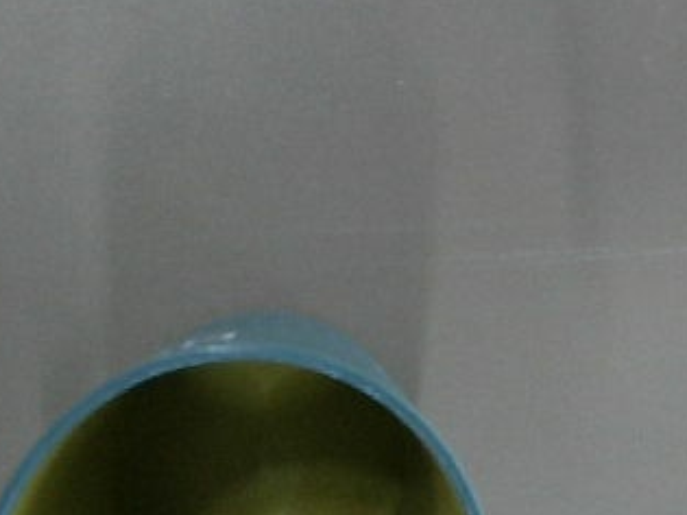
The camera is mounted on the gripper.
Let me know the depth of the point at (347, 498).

That's 10.4 inches.

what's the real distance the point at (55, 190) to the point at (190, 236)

Looks like 1.4 inches.

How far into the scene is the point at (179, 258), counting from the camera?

About 10.2 inches from the camera.

